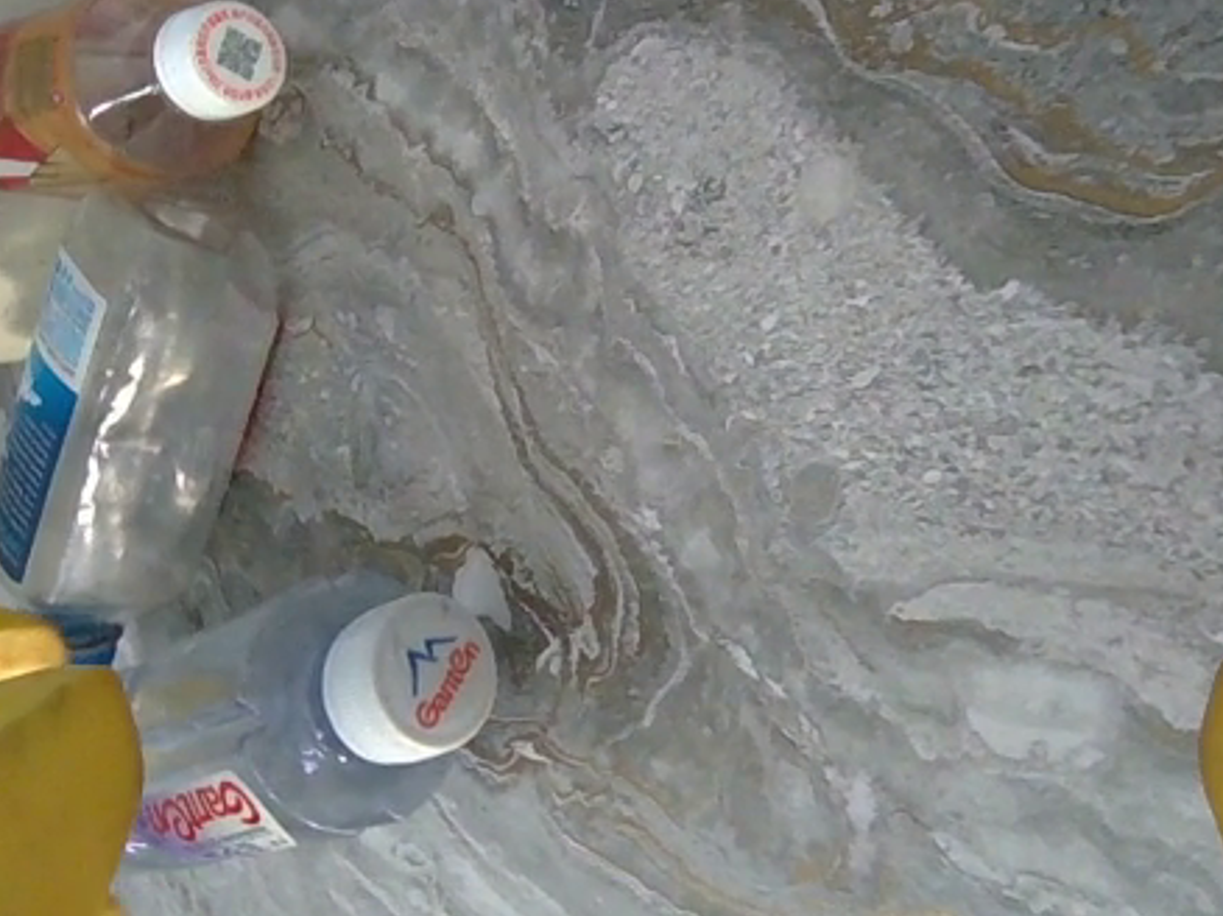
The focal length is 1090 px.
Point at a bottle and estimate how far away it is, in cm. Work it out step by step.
Pixel: (311, 719)
Edges: (278, 600), (325, 835)
Apparent size = √((325 - 278)² + (835 - 600)²) = 240 px
Physical size ≈ 4.8 cm
Distance = focal length × physical size / apparent size = 1090 × 4.8 / 240 = 21.8 cm
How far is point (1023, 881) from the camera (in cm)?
16.4
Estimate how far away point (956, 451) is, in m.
0.18
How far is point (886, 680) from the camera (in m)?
0.18
